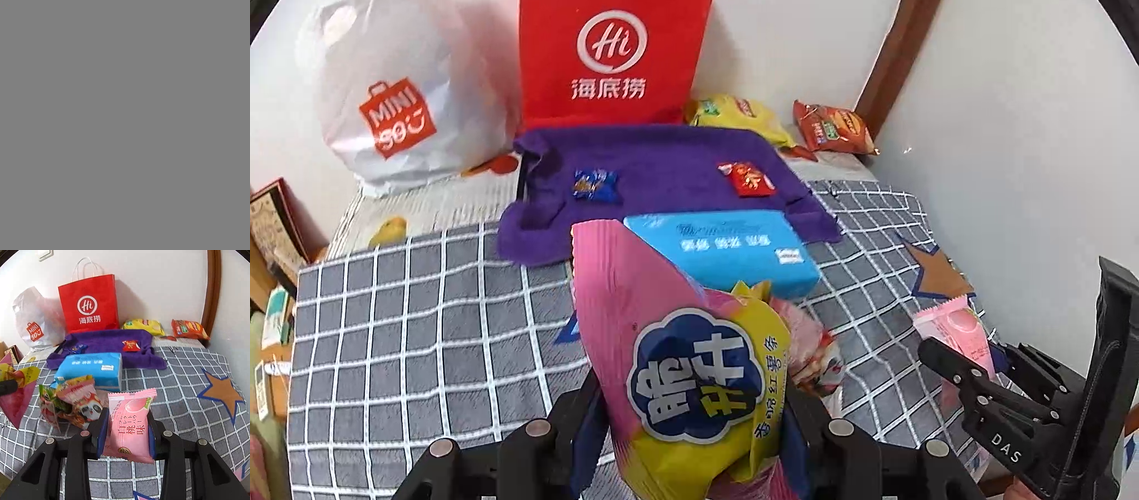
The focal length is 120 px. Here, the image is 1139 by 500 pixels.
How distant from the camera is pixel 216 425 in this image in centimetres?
18.0

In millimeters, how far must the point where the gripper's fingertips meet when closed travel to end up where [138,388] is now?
154

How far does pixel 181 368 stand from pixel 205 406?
135 mm

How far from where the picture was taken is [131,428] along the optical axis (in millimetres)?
88

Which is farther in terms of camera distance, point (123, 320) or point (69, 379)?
point (123, 320)

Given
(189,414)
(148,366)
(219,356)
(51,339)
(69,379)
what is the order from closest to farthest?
1. (189,414)
2. (69,379)
3. (148,366)
4. (219,356)
5. (51,339)

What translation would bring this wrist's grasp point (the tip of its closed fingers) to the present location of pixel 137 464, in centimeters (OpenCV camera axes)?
(1.8, 10.7, 3.0)

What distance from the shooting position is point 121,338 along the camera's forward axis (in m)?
0.458

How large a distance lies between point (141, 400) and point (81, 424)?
0.413 feet

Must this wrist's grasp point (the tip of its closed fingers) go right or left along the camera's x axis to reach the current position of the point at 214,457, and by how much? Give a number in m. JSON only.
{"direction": "right", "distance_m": 0.052}

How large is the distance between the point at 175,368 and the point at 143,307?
1.173 ft

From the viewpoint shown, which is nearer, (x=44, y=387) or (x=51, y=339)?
(x=44, y=387)

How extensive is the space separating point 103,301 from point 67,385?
34.7 centimetres

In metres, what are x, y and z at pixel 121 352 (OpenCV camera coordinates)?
(-0.010, -0.071, 0.380)

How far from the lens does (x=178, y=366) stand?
32.5 centimetres

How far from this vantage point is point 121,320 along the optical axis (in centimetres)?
54.8

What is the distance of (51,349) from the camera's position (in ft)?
1.521

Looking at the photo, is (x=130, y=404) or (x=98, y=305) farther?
(x=98, y=305)

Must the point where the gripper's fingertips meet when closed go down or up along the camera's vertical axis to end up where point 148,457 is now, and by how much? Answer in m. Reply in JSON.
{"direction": "down", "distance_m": 0.018}

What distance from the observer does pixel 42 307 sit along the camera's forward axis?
35.1 cm

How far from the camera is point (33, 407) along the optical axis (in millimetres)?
240

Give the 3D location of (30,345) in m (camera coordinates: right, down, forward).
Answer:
(-0.483, -0.156, 0.451)

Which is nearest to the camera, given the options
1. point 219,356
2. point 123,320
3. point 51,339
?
point 219,356

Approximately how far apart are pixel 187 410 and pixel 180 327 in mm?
411

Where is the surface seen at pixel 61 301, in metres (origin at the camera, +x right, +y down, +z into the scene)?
(-0.260, -0.307, 0.369)

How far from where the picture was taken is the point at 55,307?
0.438 metres

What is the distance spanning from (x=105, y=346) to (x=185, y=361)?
28.3 cm
